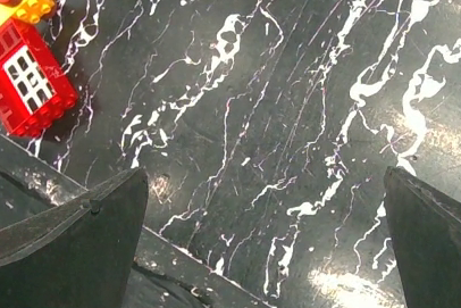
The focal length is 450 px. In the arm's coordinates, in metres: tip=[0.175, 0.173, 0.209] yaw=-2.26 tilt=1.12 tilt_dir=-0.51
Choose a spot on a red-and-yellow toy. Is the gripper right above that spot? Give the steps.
Red-and-yellow toy: at (26, 86)
Spot straight below the gripper: (355, 202)
Error right in the picture ≈ -0.327 m
Error up in the picture ≈ 0.119 m
Picture right, in the arm's axes = (cos(yaw), sin(yaw)) = (cos(-2.26), sin(-2.26)) = (-0.636, -0.772)
Picture up, in the arm's axes = (-sin(yaw), cos(yaw)) = (0.772, -0.636)
Move = error right × picture right + error up × picture up = -0.327 × (-0.636, -0.772) + 0.119 × (0.772, -0.636) = (0.300, 0.177) m
Goal = tip + move = (0.175, 0.173) + (0.300, 0.177) = (0.475, 0.350) m
Distance to move = √(0.300² + 0.177²) = 0.348 m
Lined up (within 0.02 m)? 0.348 ≥ 0.02, so no
